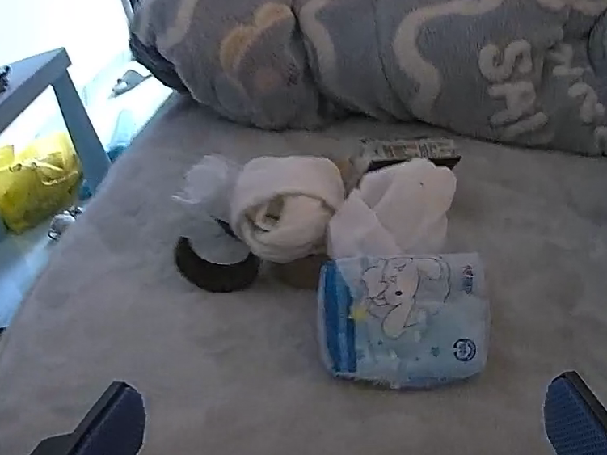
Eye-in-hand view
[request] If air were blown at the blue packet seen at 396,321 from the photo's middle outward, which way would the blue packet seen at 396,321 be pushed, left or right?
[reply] right
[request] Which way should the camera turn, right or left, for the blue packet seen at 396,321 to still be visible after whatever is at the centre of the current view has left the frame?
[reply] right
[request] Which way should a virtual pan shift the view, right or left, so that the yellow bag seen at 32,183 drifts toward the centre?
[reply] left
